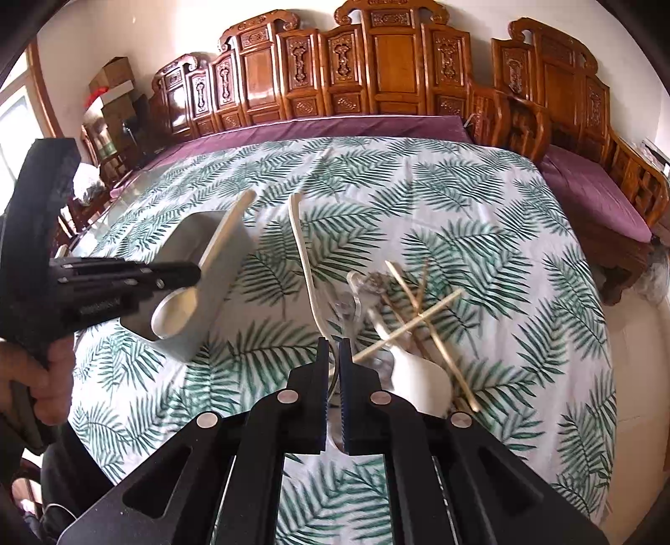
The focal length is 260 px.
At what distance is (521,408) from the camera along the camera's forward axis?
6.77 inches

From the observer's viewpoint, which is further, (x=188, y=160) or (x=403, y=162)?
(x=188, y=160)

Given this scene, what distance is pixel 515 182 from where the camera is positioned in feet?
1.240

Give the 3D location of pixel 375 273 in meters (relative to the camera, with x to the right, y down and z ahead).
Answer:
(0.048, -0.010, 0.293)

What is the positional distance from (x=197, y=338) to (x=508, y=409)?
12.95 inches

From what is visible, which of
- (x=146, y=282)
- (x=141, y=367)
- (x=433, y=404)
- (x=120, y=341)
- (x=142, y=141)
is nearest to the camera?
(x=146, y=282)

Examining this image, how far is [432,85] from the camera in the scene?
81.8 centimetres

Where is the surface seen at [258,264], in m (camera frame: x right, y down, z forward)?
(-0.100, -0.025, 0.332)

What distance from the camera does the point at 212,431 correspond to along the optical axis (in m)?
0.060

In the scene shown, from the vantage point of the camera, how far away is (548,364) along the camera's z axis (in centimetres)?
18.8

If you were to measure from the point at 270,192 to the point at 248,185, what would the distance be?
0.075 m

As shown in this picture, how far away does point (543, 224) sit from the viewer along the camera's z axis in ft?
0.997

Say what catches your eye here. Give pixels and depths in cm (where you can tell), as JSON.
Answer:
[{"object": "long white slotted spatula", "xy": [303, 260]}, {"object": "spoon", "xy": [176, 310], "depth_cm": 16.5}, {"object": "grey tray", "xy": [218, 293], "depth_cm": 29.0}]

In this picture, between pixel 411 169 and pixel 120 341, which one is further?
pixel 411 169

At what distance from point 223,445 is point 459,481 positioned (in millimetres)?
69

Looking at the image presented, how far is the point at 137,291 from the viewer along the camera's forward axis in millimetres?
111

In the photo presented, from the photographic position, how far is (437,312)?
250 millimetres

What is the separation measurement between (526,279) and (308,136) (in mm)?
911
